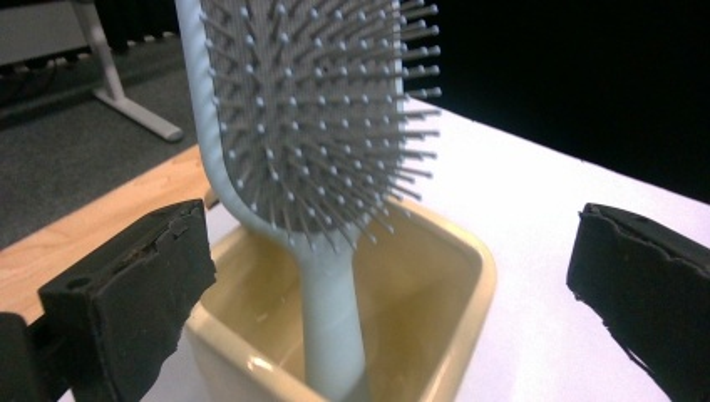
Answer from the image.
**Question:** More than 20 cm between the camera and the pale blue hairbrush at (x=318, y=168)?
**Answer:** No

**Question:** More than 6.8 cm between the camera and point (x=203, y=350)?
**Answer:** Yes

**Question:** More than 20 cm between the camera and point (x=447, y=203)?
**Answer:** Yes

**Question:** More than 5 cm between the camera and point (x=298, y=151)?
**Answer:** Yes

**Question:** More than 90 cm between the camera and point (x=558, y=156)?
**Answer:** No

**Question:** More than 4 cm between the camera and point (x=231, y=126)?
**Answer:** Yes

